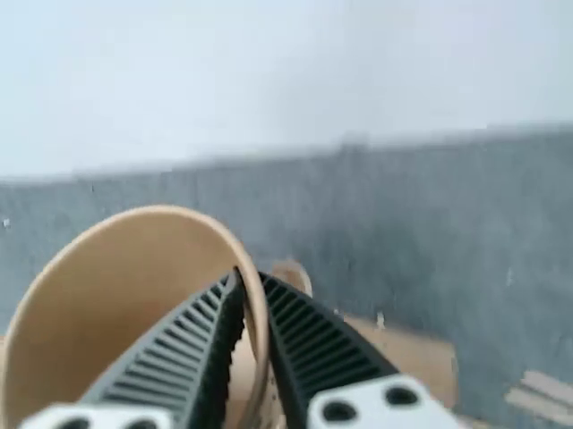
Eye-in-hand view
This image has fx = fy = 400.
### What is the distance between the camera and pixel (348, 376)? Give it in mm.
83 millimetres

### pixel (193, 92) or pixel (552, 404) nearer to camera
pixel (552, 404)

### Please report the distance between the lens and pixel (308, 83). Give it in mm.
392 millimetres

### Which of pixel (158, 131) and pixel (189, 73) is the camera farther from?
pixel (158, 131)

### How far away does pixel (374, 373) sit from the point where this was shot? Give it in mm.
85 millimetres

